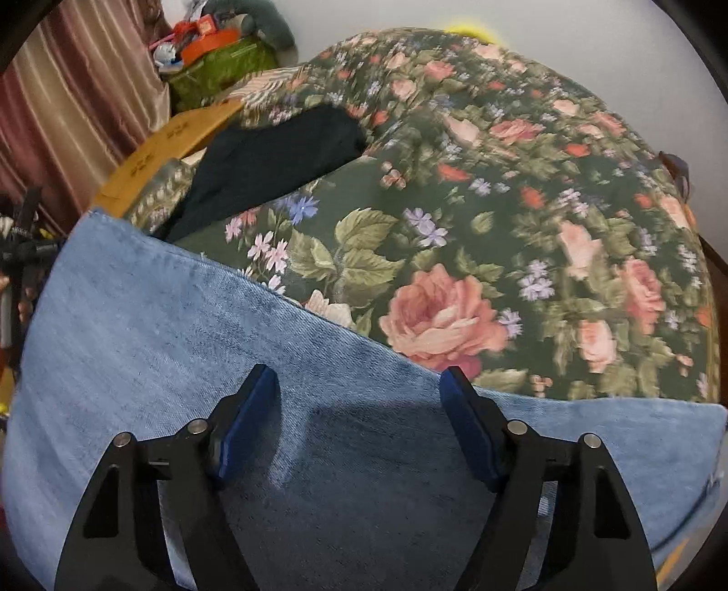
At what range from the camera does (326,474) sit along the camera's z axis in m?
0.097

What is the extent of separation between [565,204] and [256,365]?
231mm

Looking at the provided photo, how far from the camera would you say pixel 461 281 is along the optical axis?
5.25 inches

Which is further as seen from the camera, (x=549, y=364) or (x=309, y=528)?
(x=549, y=364)

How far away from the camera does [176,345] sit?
0.122m

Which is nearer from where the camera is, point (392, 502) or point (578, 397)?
point (392, 502)

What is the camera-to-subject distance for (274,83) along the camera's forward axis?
0.614 meters

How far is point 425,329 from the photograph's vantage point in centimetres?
12.3

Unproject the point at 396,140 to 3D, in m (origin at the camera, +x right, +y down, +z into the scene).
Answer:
(0.027, -0.110, 0.166)

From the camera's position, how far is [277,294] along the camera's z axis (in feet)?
0.391

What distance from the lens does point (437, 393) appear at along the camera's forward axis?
107mm

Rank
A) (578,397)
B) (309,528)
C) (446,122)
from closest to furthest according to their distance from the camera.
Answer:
(309,528) < (578,397) < (446,122)

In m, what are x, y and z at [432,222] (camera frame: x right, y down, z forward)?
(0.043, -0.045, 0.151)

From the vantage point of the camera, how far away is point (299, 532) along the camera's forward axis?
0.274 ft

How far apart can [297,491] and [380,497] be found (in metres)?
0.033

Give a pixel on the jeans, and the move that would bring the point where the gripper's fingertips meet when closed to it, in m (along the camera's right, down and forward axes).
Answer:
[182, 341], offset (-0.090, -0.017, -0.007)

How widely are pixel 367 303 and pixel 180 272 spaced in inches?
4.21

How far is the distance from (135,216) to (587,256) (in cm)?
49.3
